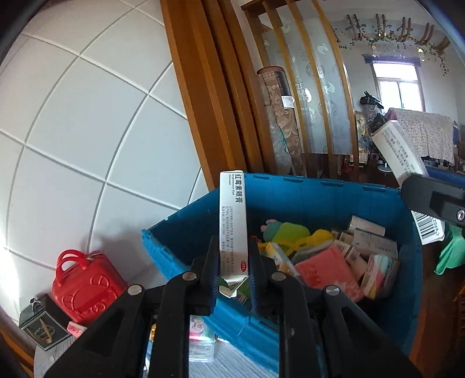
Estimate the distance from the camera to the red toy suitcase.
The camera is 15.6 inches from the red toy suitcase.
Camera distance of the narrow white ointment box at (233, 214)?
I'd estimate 4.3 inches.
width of the narrow white ointment box at (233, 214)?
The narrow white ointment box at (233, 214): about 0.6 inches.
Estimate depth: the blue bin at (314, 203).
About 18.1 inches.
Judging from the image, how far is the red toy suitcase at (91, 285) from the narrow white ointment box at (233, 214)?
Around 24.3 inches, point to point.
